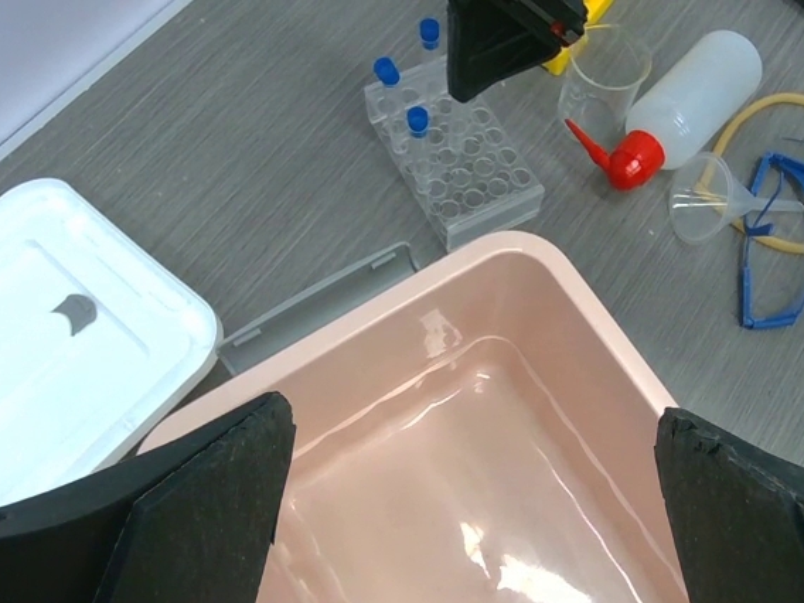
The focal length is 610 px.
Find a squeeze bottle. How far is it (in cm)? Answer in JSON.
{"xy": [695, 98], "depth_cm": 43.9}
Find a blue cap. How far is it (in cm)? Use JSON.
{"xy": [387, 74], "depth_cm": 39.8}
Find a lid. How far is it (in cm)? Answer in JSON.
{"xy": [54, 339], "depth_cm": 37.9}
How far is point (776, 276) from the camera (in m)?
0.456
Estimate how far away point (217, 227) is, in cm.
43.7
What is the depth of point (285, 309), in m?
0.282
